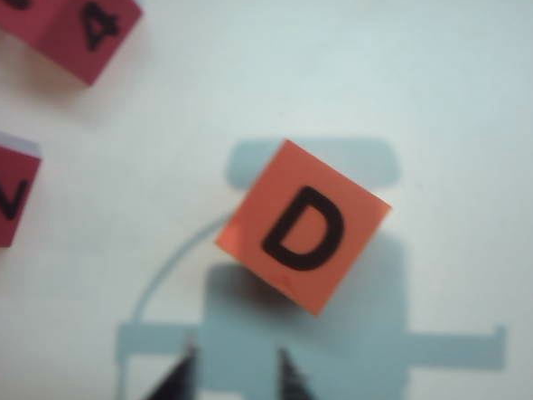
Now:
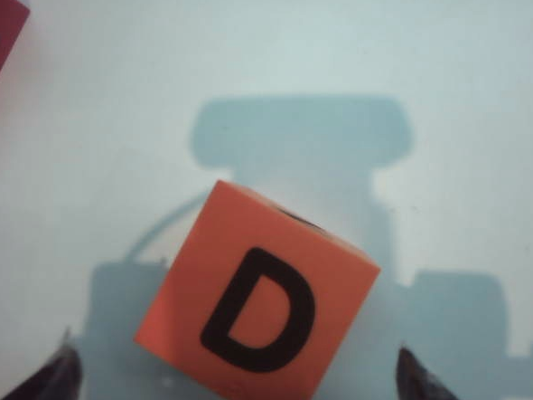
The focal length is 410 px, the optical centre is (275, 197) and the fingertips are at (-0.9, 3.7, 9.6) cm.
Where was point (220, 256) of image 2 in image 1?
[280, 189]
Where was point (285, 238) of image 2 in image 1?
[327, 180]
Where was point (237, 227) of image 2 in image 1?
[294, 171]
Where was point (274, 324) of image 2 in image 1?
[313, 238]
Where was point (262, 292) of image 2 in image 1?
[307, 216]
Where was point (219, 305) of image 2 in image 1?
[277, 223]
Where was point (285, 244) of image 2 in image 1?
[327, 185]
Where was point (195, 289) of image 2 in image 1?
[261, 211]
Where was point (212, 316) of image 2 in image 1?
[271, 230]
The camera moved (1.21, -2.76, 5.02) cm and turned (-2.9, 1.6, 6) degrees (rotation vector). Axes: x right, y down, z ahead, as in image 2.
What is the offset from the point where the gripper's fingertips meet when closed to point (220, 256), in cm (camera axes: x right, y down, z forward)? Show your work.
In image 1: (280, 189)
Lens distortion: small
With the camera's turn undone = (280, 189) rotated by (2.9, -1.6, -6) degrees = (267, 168)
Parallax in y = 168 - 256 = -88 px
Pixels from centre = 168 - 197 = -29 px
Depth = (focal length * move down - pixels from centre * move ahead) / parallax = (410 * (-2.76) - (-29) * 5.02) / (-88) = (-1131.6 - (-145.58)) / (-88) = -986.02 / (-88) = 11.2 cm
Right of the camera = (x - centre x) * depth / focal length = (220 - 275) * 11.2 / 410 = -1.5 cm
Down from the camera = (y - centre y) * depth / focal length = (256 - 197) * 11.2 / 410 = 1.6 cm
From the fingertips = (right, down, depth) - fingertips = (-1.5, 1.6, 11.2) - (-0.9, 3.7, 9.6) = (-0.6, -2.1, 1.6) cm
Would closing now pinch that exact spot? no
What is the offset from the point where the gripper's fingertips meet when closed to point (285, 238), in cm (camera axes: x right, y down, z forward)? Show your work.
In image 1: (327, 180)
Lens distortion: small
With the camera's turn undone = (327, 180) rotated by (2.9, -1.6, -6) degrees = (312, 155)
Parallax in y = 155 - 238 = -83 px
Pixels from centre = 155 - 197 = -42 px
Depth = (focal length * move down - pixels from centre * move ahead) / parallax = (410 * (-2.76) - (-42) * 5.02) / (-83) = (-1131.6 - (-210.84)) / (-83) = -920.76 / (-83) = 11.1 cm
Right of the camera = (x - centre x) * depth / focal length = (285 - 275) * 11.1 / 410 = 0.3 cm
Down from the camera = (y - centre y) * depth / focal length = (238 - 197) * 11.1 / 410 = 1.1 cm
From the fingertips = (right, down, depth) - fingertips = (0.3, 1.1, 11.1) - (-0.9, 3.7, 9.6) = (1.2, -2.6, 1.5) cm
Would closing now pinch that exact spot? no
